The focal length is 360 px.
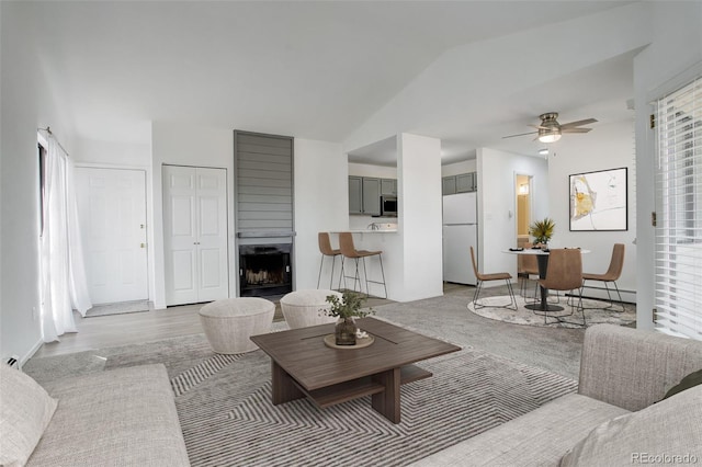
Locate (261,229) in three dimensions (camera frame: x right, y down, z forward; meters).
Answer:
(-1.47, -0.06, 5.95)

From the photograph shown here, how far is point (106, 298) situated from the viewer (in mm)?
5992

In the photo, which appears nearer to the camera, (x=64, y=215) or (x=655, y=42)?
(x=655, y=42)

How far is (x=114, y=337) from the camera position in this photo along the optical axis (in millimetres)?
3871

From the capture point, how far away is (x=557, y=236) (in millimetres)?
5887

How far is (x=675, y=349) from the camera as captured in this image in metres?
1.33

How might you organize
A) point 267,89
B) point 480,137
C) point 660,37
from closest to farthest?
point 660,37, point 267,89, point 480,137

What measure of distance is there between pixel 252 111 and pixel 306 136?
1228 mm

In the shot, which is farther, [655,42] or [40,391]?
[655,42]

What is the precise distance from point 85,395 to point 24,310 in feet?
7.50

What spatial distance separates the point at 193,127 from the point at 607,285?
21.4ft

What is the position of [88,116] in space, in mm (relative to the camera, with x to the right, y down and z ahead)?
(-3655, -1625, 5039)

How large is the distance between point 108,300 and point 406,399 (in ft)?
18.9

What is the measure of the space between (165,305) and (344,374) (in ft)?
14.3

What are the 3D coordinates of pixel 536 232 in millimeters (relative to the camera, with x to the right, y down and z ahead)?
(2430, -7, 4734)

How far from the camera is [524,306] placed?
487 centimetres

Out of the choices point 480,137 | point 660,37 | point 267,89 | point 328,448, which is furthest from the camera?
point 480,137

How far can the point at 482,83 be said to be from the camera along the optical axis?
4.20m

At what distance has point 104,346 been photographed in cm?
351

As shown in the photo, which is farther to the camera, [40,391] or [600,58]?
[600,58]

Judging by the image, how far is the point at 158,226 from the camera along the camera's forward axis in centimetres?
518

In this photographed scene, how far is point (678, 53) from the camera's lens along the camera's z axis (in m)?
2.51

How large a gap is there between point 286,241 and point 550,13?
182 inches
